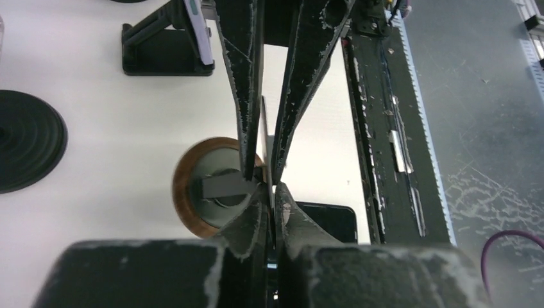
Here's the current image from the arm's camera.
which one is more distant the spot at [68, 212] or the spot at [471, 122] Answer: spot at [471, 122]
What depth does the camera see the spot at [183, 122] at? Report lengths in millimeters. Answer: 356
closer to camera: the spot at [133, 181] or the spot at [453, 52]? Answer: spot at [133, 181]
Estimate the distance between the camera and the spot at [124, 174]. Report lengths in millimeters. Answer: 317
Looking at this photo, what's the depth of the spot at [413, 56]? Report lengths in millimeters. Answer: 519
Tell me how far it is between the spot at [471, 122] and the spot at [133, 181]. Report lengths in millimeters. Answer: 567
